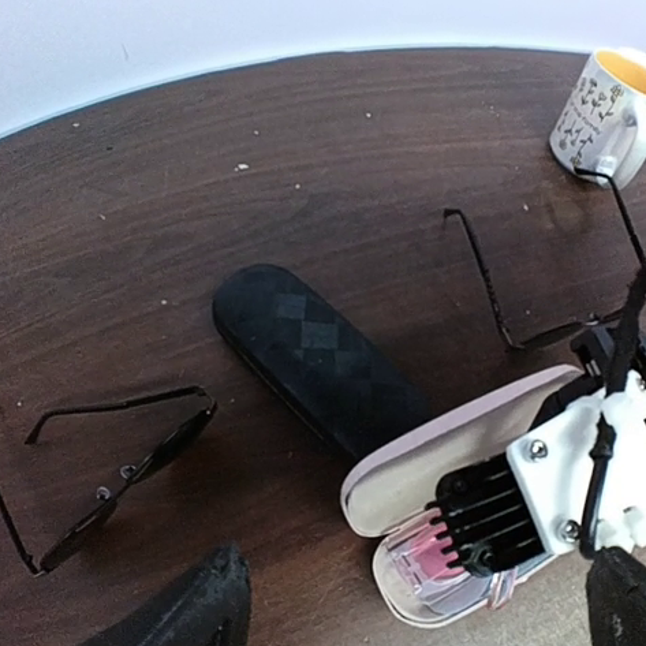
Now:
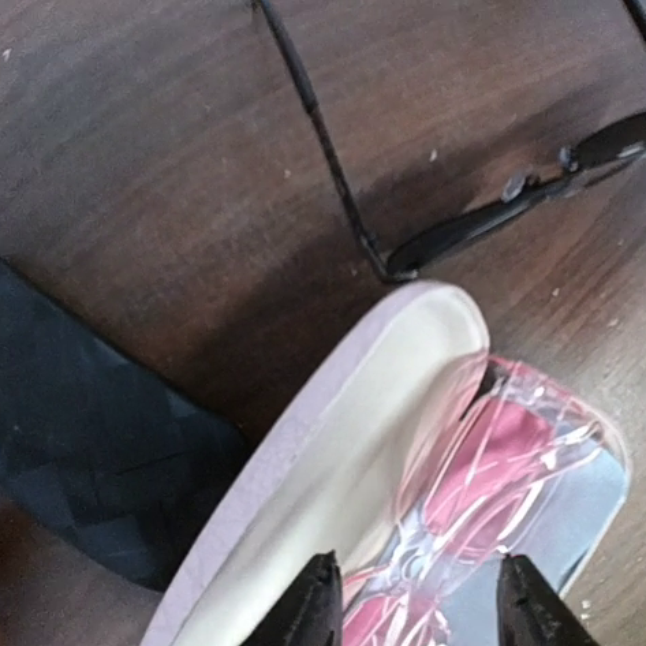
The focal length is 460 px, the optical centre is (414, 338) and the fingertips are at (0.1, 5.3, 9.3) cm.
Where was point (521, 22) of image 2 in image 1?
[578, 250]
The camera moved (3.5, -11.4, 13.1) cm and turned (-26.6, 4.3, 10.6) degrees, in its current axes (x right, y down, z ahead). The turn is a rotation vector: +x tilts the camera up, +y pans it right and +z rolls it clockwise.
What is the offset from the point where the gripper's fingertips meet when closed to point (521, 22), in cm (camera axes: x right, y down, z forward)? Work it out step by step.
Match in image 1: (578, 250)
Lens distortion: too large to triangulate
Depth by eye ≈ 18.0 cm
Right of the camera ≈ 5.1 cm
Down from the camera ≈ -15.1 cm
From the fingertips = (right, down, depth) - fingertips = (5.1, -15.1, 18.0) - (0.1, 5.3, 9.3) = (5.0, -20.4, 8.7) cm
Would closing now pinch that exact spot? no
